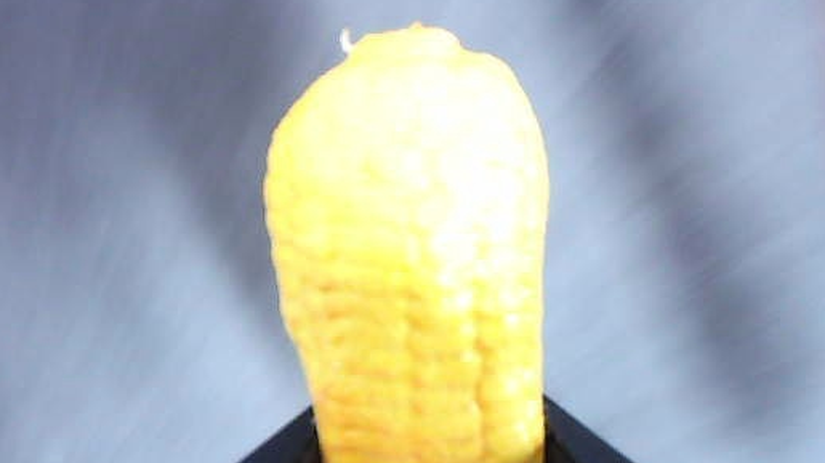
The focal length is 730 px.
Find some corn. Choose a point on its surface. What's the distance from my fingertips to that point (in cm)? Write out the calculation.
Where the fingertips would meet: pixel (433, 420), depth ≈ 13.3 cm
Corn: pixel (409, 185), depth ≈ 9.6 cm
Forward = object depth − fingertip depth = 9.6 − 13.3 = -3.7 cm
Right of the fingertips ≈ -0.3 cm
Down from the fingertips ≈ -3.9 cm
Distance = √(forward² + right² + down²) = √((-3.7)² + (-0.3)² + (-3.9)²) = 5.4 cm
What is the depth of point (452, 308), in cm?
10.0
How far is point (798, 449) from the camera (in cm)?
32.6
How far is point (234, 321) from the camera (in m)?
0.248
